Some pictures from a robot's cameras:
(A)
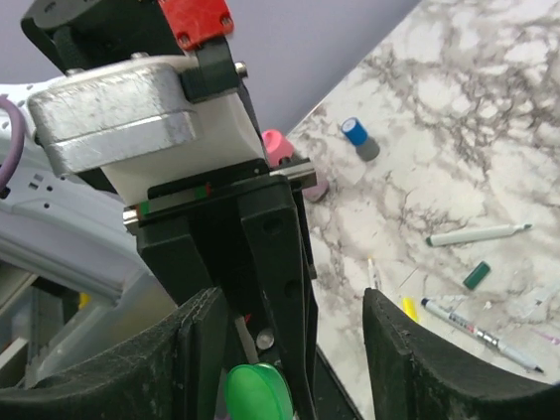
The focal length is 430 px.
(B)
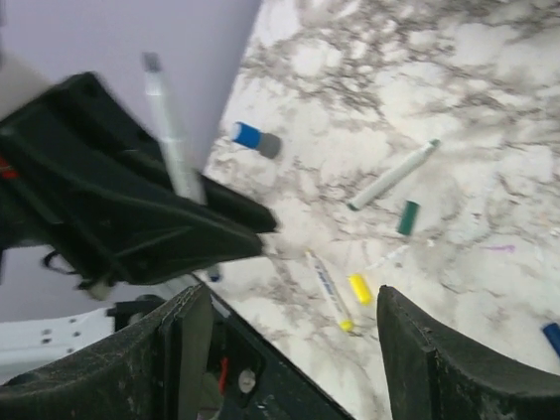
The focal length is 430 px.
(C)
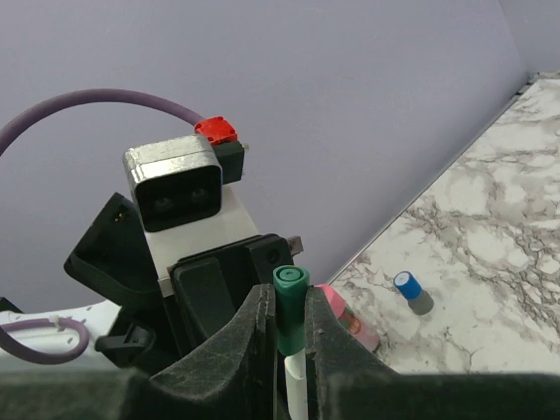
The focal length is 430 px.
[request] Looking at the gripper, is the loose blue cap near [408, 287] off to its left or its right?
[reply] Right.
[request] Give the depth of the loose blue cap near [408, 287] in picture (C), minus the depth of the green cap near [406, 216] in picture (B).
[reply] 17.7 cm.
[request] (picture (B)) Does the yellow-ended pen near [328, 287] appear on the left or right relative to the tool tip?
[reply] Right.
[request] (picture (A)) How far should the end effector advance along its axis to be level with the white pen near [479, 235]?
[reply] 22.6 cm.
